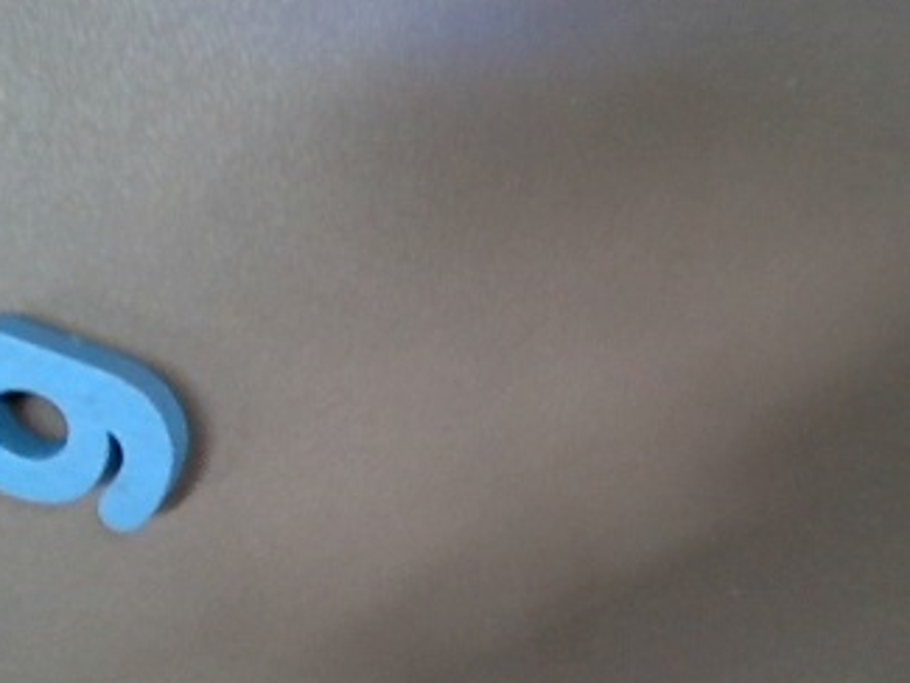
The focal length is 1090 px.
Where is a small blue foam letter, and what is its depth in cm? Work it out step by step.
Pixel: (121, 412)
Opposite edges: (35, 501), (94, 341)
Size in the image = √((94 − 35)² + (501 − 341)²) = 171 px
Real size ≈ 2.5 cm
Depth = focal length × real size / size in the image = 1090 × 2.5 / 171 = 15.9 cm
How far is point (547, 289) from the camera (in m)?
0.154
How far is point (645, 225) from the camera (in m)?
0.151
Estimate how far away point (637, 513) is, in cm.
16.6
